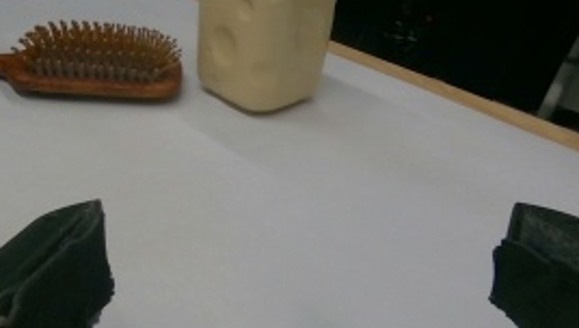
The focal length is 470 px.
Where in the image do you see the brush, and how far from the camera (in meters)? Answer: (24, 61), 0.343 m
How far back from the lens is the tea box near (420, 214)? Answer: No tea box visible.
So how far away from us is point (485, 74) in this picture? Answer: 1.726 m.
